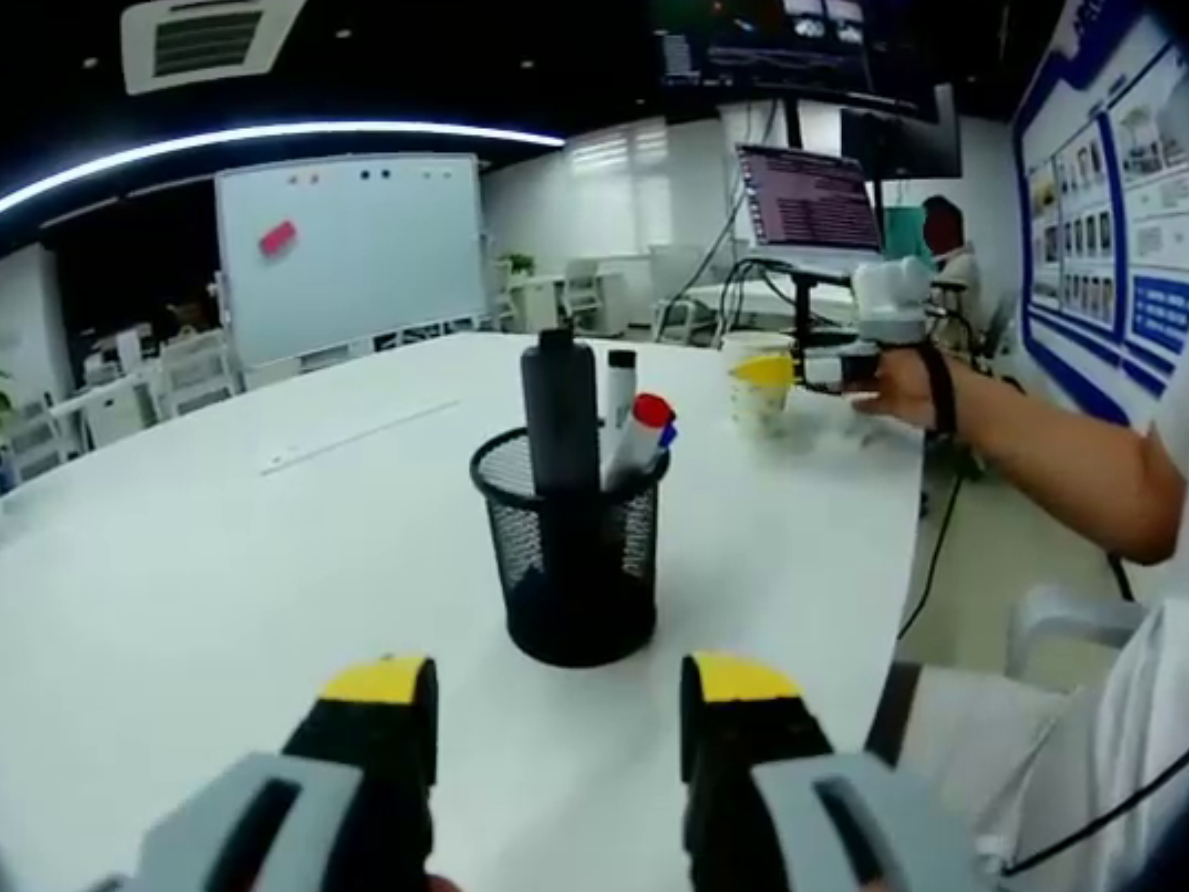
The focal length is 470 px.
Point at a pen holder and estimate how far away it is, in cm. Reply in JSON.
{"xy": [572, 554], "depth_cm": 17.9}
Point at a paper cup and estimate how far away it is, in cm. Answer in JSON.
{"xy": [758, 406], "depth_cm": 41.9}
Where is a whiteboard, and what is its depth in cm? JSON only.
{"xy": [350, 249], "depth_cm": 122.9}
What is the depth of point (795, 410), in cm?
50.3
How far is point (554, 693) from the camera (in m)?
0.19
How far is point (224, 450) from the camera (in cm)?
56.4
